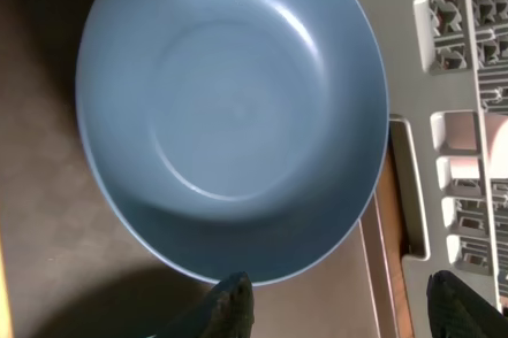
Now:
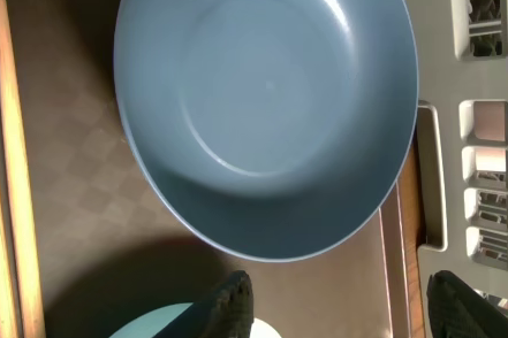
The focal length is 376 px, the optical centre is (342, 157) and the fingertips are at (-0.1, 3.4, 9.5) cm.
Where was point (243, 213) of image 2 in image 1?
[219, 238]
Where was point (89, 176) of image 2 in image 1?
[60, 213]
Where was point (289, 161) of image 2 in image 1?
[264, 183]
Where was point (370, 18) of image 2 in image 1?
[336, 40]
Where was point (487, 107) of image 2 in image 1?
[457, 118]
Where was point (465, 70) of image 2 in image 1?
[433, 83]
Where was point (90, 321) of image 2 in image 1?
out of view
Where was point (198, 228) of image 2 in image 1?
[171, 257]
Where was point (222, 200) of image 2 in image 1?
[197, 228]
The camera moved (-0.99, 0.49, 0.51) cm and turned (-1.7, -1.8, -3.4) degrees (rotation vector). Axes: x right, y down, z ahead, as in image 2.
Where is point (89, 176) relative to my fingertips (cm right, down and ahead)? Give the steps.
In image 1: (60, 213)
Lens distortion: small, but there's too little parallax to triangulate reliably
Depth by eye ≈ 17.9 cm
Right of the camera ≈ -12.2 cm
Down from the camera ≈ 0.9 cm
Offset = (right, down, depth) − fingertips = (-12.2, 0.9, 17.9) − (-0.1, 3.4, 9.5) = (-12.1, -2.5, 8.4) cm
Would the fingertips close on that exact spot? no
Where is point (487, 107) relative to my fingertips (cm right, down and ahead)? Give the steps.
In image 1: (457, 118)
Lens distortion: small
Corrected for the turn = (457, 118) rotated by (1.7, 1.8, 3.4) degrees = (473, 114)
Shift in x = 473 − 487 = -14 px
Pixels from centre = 473 − 342 = 131 px
Depth = (focal length × move right − pixels from centre × move ahead) ÷ shift = (376 × (-0.99) − 131 × 0.51) ÷ (-14) = (-372.24 − 66.81) ÷ (-14) = -439.05 ÷ (-14) = 31.4 cm
Right of the camera = (x − centre x) × depth ÷ focal length = (487 − 342) × 31.4 ÷ 376 = 12.1 cm
Down from the camera = (y − centre y) × depth ÷ focal length = (107 − 157) × 31.4 ÷ 376 = -4.2 cm
Offset = (right, down, depth) − fingertips = (12.1, -4.2, 31.4) − (-0.1, 3.4, 9.5) = (12.2, -7.6, 21.9) cm
Would the fingertips close on that exact spot? no
